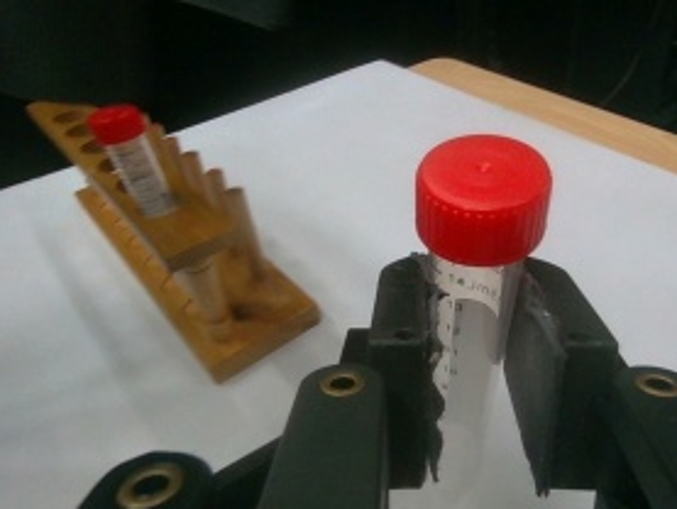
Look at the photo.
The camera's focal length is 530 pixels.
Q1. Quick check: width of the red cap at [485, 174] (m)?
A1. 0.017 m

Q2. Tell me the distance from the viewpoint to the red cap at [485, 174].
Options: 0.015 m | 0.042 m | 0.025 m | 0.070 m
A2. 0.070 m

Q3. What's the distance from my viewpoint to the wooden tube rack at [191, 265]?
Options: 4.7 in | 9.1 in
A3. 9.1 in

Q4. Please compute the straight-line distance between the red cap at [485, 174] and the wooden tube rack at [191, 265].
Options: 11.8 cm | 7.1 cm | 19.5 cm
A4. 19.5 cm

